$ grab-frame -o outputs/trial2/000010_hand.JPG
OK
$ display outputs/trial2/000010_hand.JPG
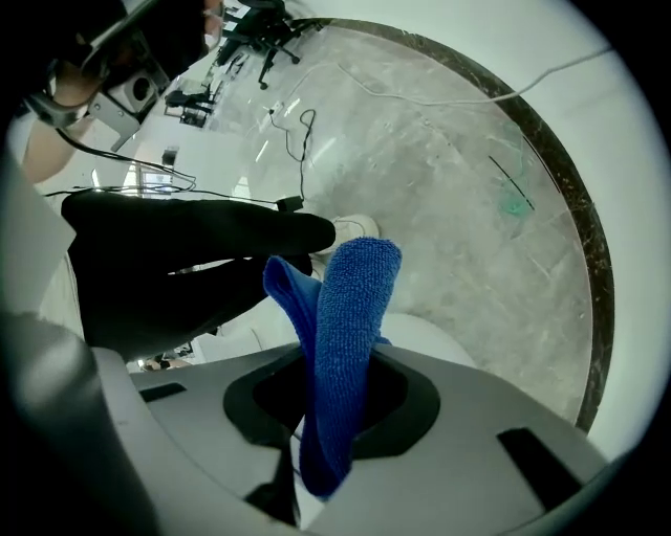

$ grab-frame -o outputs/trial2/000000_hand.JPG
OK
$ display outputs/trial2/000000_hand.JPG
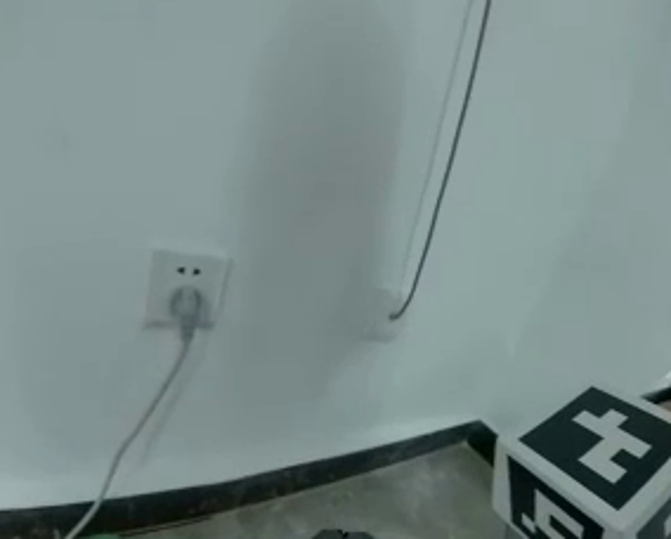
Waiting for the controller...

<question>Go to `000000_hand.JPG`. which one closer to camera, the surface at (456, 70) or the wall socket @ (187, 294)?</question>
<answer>wall socket @ (187, 294)</answer>
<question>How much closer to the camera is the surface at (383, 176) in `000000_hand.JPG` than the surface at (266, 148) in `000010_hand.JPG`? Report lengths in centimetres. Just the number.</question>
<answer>33.3</answer>
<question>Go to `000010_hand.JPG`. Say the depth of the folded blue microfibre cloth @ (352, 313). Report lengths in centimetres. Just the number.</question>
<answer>7.7</answer>
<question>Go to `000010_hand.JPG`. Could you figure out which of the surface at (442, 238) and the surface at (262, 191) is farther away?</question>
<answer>surface at (262, 191)</answer>
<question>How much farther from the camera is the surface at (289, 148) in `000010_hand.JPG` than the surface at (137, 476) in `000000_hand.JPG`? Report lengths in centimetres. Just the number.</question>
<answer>27.0</answer>
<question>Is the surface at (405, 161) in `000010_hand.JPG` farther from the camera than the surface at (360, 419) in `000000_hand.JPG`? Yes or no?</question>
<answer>no</answer>
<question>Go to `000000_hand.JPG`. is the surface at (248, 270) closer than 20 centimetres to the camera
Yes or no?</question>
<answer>no</answer>
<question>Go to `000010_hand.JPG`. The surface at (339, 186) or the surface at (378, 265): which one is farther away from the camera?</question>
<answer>surface at (339, 186)</answer>
